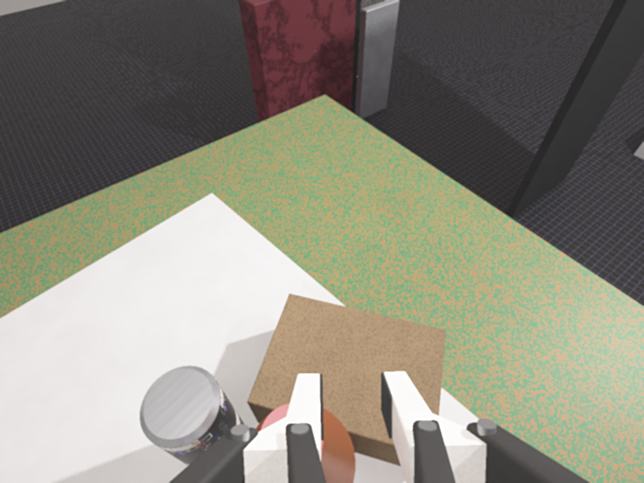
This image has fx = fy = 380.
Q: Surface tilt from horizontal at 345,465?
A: 63°
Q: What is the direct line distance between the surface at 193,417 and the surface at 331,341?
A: 0.141m
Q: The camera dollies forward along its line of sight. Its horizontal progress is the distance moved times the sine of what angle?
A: 39°
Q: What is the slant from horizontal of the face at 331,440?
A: 63°
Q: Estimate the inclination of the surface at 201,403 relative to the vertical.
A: 90°
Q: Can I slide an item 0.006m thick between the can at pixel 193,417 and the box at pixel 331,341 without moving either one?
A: yes
